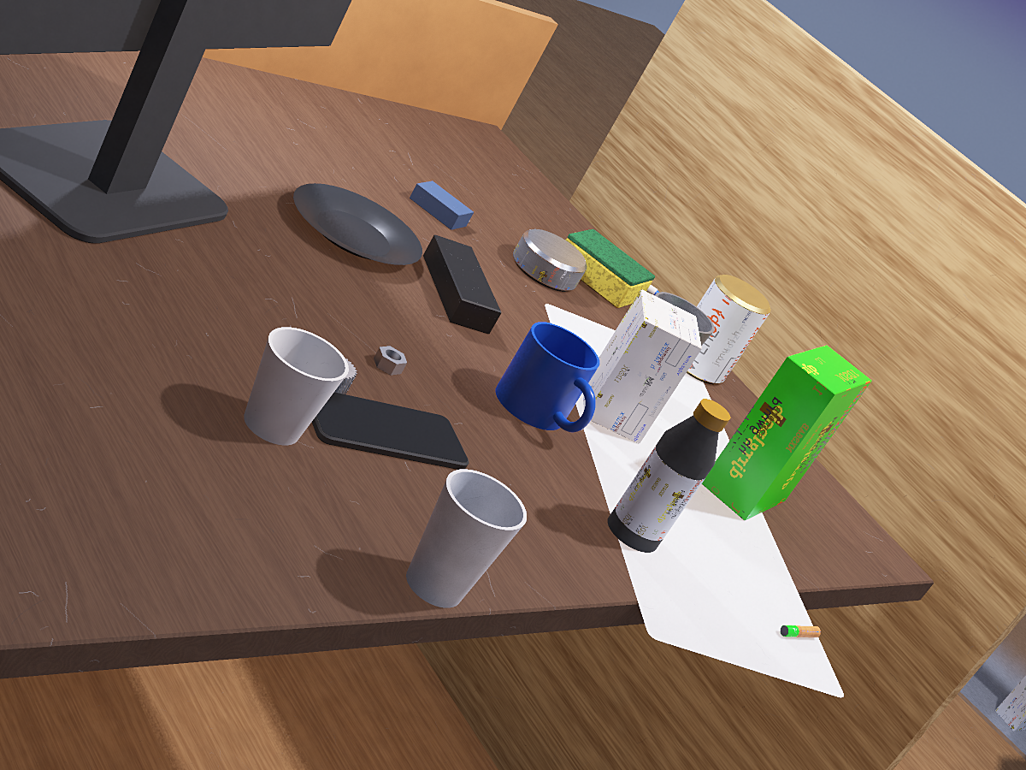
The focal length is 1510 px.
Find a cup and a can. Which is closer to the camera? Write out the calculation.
Cup: at (463, 536), depth: about 110.4 cm
Can: at (731, 324), depth: about 171.2 cm
Compare the depths: 110.4 < 171.2
Closer to the camera: cup
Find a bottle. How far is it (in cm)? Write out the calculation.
Pixel: (669, 478)
Endpoints: (626, 543), (718, 404)
Size in pixels = sqrt((718 - 626)^2 + (543 - 404)^2) = 167 px
Actual size: about 15.2 cm
Depth = focal length * actual size / size in pixels = 1510 * 15.2 / 167 = 137.4 cm
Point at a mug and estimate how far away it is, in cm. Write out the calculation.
Pixel: (550, 379)
Endpoints: (514, 357), (595, 405)
Size in pixels = sqrt((595 - 514)^2 + (405 - 357)^2) = 94 px
Actual size: about 9.3 cm
Depth = focal length * actual size / size in pixels = 1510 * 9.3 / 94 = 149.4 cm
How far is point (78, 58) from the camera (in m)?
1.643
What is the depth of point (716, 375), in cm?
174.6
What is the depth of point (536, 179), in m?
2.050
